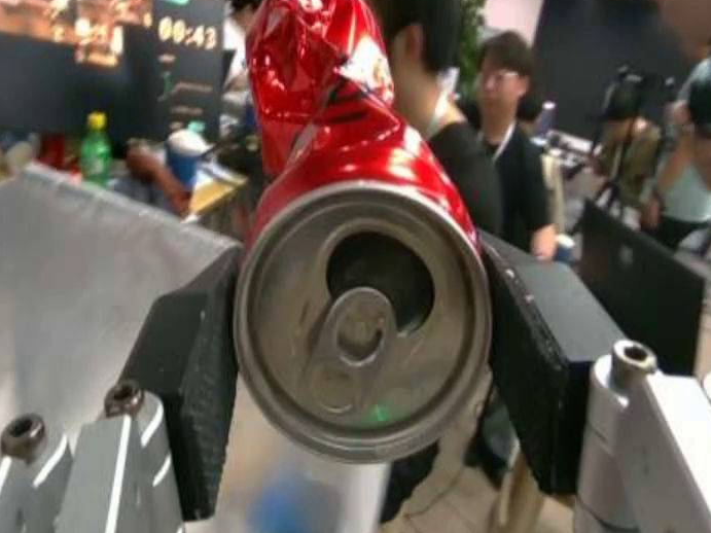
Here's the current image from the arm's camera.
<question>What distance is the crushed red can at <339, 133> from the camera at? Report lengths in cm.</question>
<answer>Roughly 10.7 cm from the viewpoint.</answer>
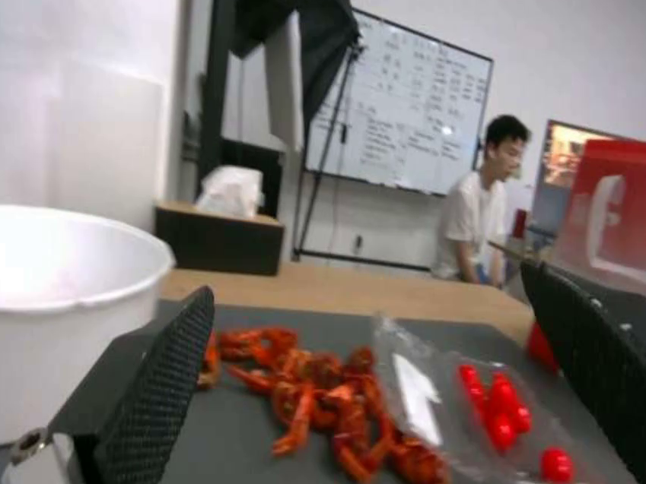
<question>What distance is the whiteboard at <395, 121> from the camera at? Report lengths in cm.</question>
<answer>Roughly 272.4 cm from the viewpoint.</answer>
